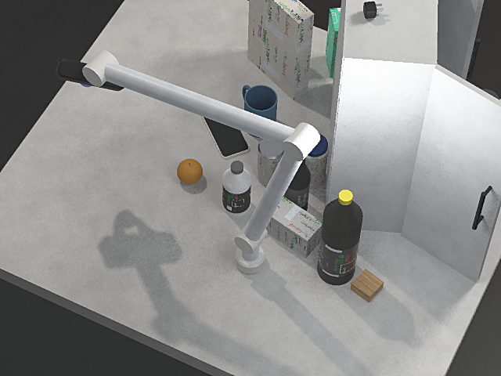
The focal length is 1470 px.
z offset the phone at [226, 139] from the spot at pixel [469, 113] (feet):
2.1
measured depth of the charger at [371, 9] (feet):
9.8
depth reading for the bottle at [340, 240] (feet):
10.6
